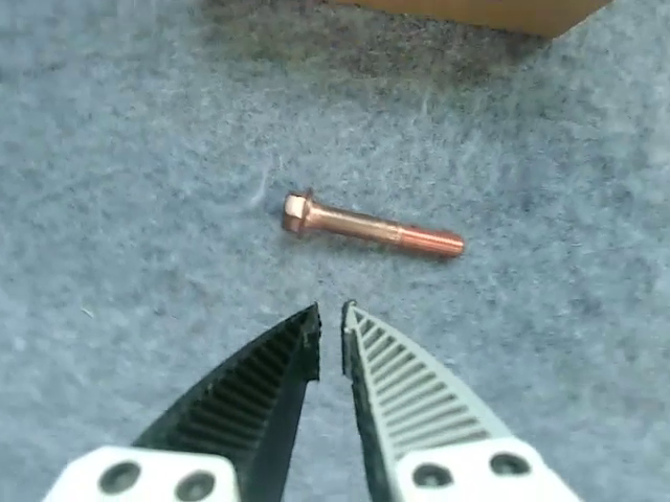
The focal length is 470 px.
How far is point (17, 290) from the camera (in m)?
0.178
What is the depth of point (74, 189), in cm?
18.0
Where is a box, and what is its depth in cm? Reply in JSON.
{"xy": [545, 18], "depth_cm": 18.0}
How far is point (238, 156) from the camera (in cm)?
18.6
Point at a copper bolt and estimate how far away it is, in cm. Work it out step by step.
Location: (304, 213)
Edge pixels: (284, 209), (457, 235)
Span in pixels = sqrt((457 - 284)**2 + (235 - 209)**2) = 175 px
True span ~ 7.1 cm
Distance = focal length * true span / span in pixels = 470 * 7.1 / 175 = 19.1 cm
